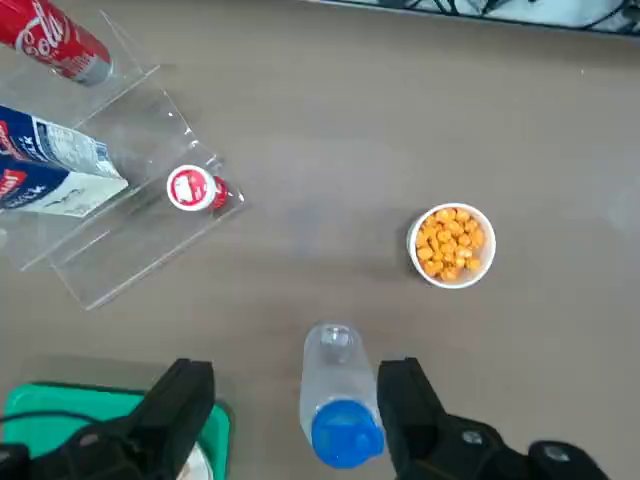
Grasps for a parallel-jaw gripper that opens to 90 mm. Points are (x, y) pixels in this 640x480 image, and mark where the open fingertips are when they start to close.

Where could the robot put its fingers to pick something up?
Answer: [[194, 218], [202, 160]]

